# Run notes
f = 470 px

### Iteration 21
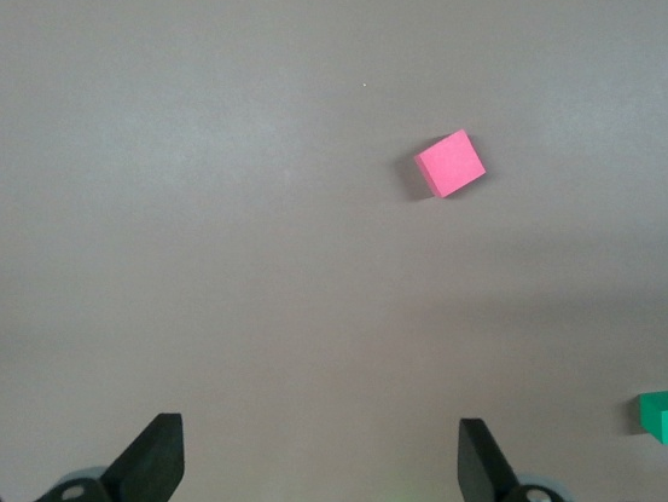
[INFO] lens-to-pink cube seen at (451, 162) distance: 554 millimetres

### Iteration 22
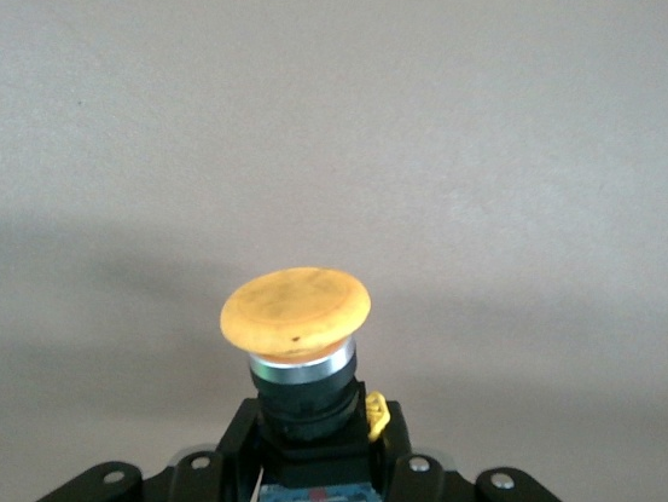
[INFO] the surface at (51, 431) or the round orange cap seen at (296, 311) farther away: the surface at (51, 431)
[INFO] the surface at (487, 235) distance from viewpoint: 258 millimetres
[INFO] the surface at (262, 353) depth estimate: 113 millimetres

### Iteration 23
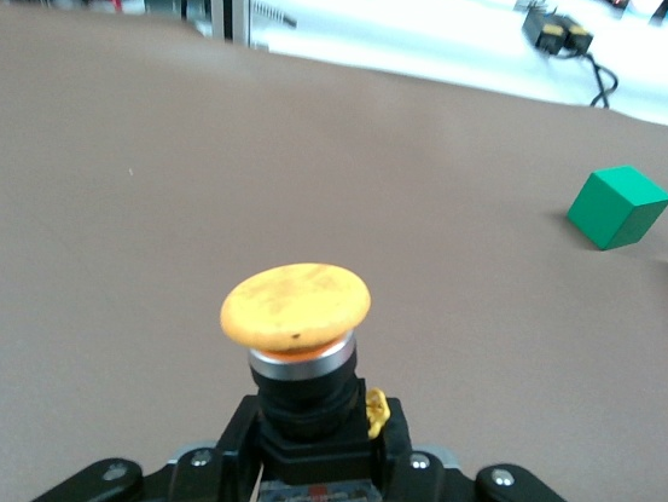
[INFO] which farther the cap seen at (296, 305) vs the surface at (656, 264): the surface at (656, 264)
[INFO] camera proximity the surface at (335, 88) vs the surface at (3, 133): the surface at (3, 133)
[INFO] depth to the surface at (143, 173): 381 millimetres

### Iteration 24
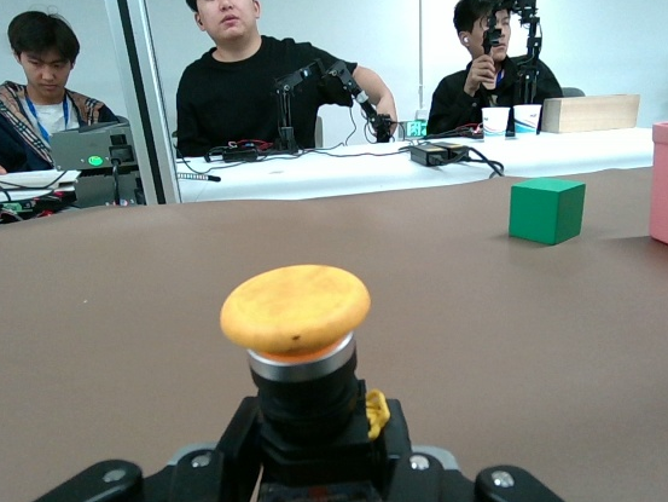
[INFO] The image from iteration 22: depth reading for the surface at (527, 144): 256 millimetres
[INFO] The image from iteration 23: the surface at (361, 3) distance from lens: 815 millimetres
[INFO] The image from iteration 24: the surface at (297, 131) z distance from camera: 1294 millimetres
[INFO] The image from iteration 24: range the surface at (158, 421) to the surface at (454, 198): 472 millimetres
